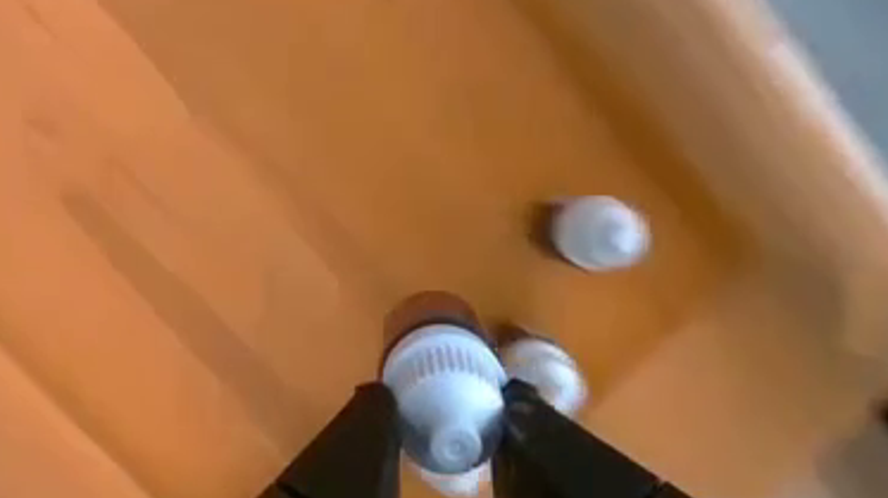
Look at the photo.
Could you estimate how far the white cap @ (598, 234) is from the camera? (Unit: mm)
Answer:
about 176 mm
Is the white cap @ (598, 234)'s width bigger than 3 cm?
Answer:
no
